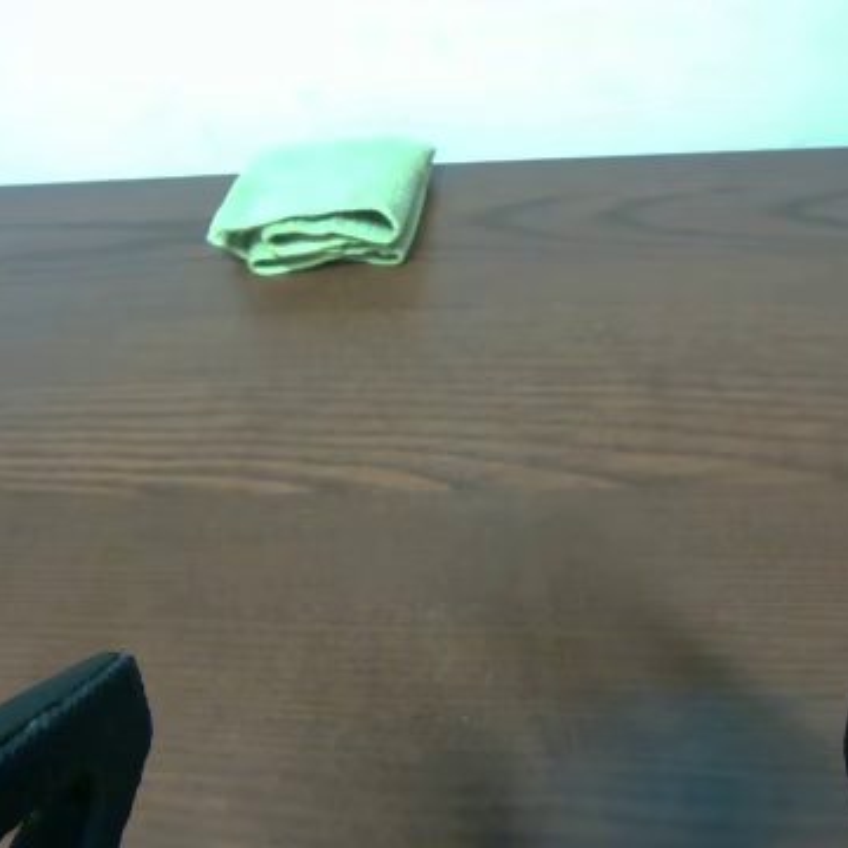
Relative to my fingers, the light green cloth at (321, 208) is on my left.
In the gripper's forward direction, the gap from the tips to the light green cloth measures 394 millimeters.
